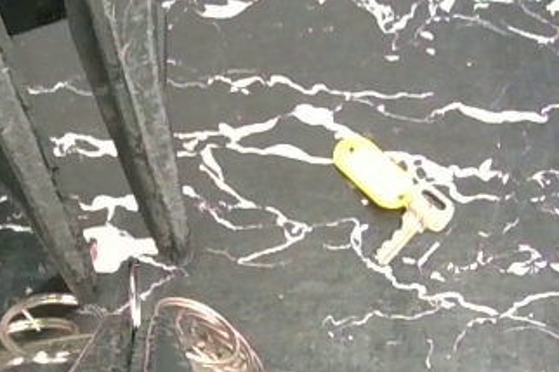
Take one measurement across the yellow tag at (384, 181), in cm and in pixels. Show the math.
Physical size ≈ 4.9 cm
Endpoints: (339, 141), (409, 204)
Size in pixels = √((409 − 339)² + (204 − 141)²) = 94 px
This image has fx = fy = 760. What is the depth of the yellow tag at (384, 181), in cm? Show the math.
Depth = focal length × physical size ÷ size in pixels = 760 × 4.9 ÷ 94 = 39.6 cm
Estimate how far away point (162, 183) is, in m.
0.145
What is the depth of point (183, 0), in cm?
44.6
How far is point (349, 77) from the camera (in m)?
0.423
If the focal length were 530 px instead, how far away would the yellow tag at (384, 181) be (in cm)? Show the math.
Depth = focal length × physical size ÷ size in pixels = 530 × 4.9 ÷ 94 = 27.6 cm
